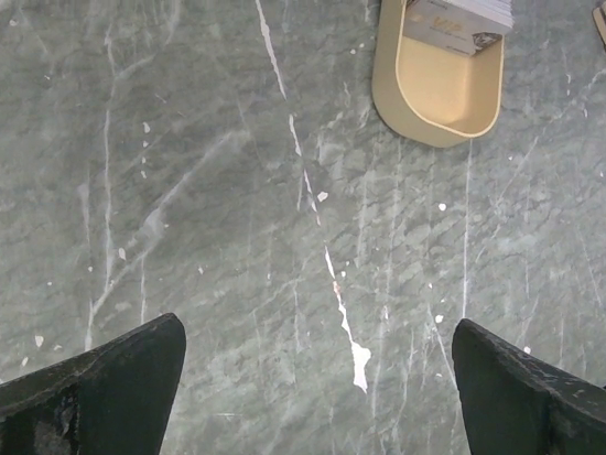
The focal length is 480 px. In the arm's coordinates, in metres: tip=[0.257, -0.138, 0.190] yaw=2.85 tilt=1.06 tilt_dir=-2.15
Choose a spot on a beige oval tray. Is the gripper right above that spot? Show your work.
Beige oval tray: at (435, 87)
Spot straight below the gripper: (201, 319)
Gap right in the image ≈ 0.186 m
Gap up in the image ≈ 0.198 m
Image right, in the arm's axes = (cos(yaw), sin(yaw)) = (cos(2.85), sin(2.85)) = (-0.958, 0.287)
Image up, in the arm's axes = (-sin(yaw), cos(yaw)) = (-0.287, -0.958)
Move = gap right × image right + gap up × image up = 0.186 × (-0.958, 0.287) + 0.198 × (-0.287, -0.958) = (-0.235, -0.136) m
Target = tip + move = (0.257, -0.138) + (-0.235, -0.136) = (0.022, -0.274) m
Length of the move = √((-0.235)² + (-0.136)²) = 0.272 m
Lined up (within 0.02 m)? 0.272 ≥ 0.02, so no
